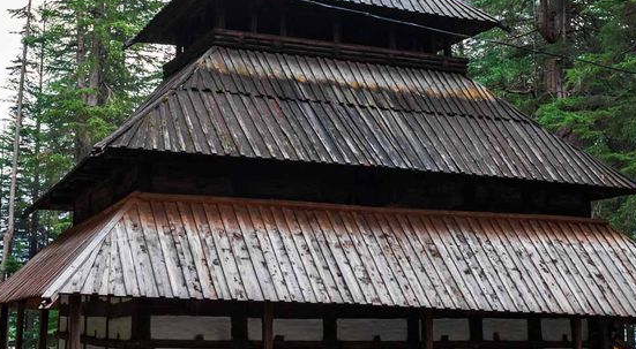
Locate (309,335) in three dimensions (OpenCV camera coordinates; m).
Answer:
(-0.15, 2.88, 15.20)

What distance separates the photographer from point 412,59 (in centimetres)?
1916

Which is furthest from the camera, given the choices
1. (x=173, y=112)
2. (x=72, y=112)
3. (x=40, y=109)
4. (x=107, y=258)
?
(x=40, y=109)

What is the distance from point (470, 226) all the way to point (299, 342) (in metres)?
4.01

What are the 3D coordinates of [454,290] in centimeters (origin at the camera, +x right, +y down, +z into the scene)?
(230, 197, 1444)

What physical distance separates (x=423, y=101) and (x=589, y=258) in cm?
463

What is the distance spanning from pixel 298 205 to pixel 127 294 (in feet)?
13.9

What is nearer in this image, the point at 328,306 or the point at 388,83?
the point at 328,306

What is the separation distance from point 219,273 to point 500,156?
6.74 meters

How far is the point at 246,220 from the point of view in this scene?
47.5 ft

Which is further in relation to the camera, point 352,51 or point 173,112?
point 352,51

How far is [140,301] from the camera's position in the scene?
13.8 meters

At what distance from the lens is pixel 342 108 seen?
16845mm

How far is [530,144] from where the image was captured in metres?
17.8

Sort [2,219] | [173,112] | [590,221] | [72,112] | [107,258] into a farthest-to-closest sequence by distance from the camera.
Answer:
[2,219] → [72,112] → [590,221] → [173,112] → [107,258]

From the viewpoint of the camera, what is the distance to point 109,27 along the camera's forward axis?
30.3 metres

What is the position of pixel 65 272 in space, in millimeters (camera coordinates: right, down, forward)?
(-3627, 1402, 12078)

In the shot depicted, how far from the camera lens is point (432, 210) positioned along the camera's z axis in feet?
53.7

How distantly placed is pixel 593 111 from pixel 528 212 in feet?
34.4

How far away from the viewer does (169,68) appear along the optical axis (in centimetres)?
2044

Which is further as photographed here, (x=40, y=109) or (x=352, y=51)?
(x=40, y=109)

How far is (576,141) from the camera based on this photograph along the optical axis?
3019 cm

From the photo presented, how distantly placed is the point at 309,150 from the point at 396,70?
184 inches
